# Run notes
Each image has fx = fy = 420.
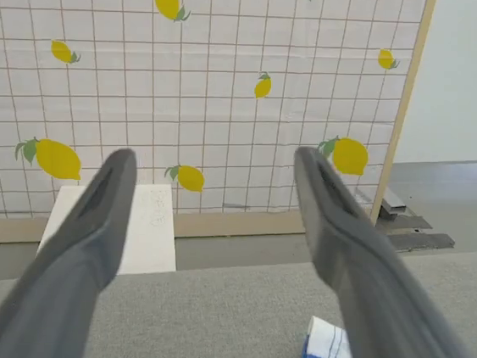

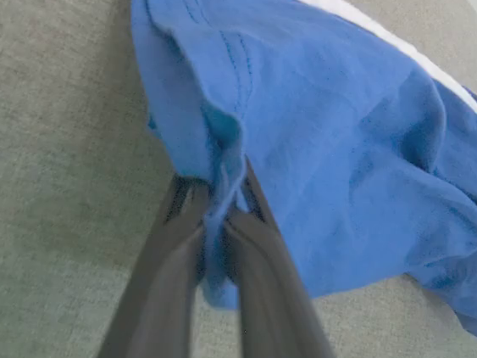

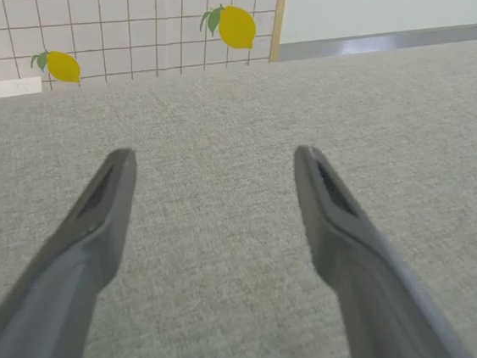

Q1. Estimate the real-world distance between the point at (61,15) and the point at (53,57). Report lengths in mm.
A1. Estimated: 79 millimeters.

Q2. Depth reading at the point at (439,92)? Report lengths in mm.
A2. About 289 millimeters from the camera.

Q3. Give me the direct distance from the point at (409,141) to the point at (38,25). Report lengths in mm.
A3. Roughly 628 millimeters in a straight line.

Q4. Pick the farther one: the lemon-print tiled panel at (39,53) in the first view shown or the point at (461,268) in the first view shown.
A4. The lemon-print tiled panel at (39,53) in the first view shown is further away.

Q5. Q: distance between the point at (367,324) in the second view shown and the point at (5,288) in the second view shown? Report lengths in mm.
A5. It comes to 199 millimeters.

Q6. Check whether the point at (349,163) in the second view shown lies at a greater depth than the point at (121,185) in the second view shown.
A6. yes

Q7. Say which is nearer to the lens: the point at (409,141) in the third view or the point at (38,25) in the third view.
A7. Going with the point at (409,141) in the third view.

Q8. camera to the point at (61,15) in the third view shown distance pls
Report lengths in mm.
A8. The point at (61,15) in the third view shown sits about 642 millimeters away.

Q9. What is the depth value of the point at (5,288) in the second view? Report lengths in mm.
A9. Roughly 126 millimeters.

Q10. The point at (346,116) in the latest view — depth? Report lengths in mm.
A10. Close to 253 millimeters.

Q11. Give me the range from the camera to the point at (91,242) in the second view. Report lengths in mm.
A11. Its depth is about 143 millimeters.

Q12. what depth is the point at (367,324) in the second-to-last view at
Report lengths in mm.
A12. It's about 256 millimeters away.

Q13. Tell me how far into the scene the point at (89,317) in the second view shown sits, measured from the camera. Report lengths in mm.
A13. 144 millimeters or so.

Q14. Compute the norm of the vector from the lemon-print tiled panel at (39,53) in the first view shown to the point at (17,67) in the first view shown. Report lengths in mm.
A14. approx 47 millimeters

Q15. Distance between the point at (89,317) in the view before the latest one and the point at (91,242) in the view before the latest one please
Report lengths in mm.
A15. They're about 25 millimeters apart.

